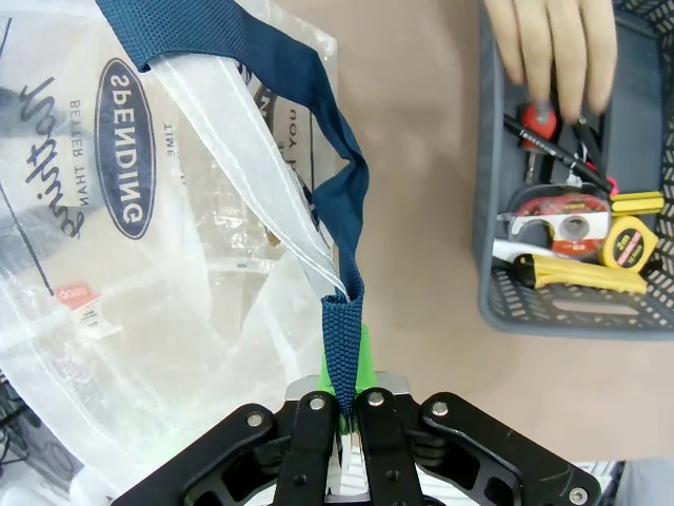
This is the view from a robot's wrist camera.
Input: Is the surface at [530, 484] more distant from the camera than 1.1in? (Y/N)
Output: Y
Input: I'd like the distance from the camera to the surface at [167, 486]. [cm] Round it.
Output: The depth is 7cm.
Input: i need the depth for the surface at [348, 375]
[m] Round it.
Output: Roughly 0.11m.
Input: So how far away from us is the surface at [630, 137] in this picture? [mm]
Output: Depth: 295mm.
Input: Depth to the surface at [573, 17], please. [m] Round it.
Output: I'd say 0.16m.
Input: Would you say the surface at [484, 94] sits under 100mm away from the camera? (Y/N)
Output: N
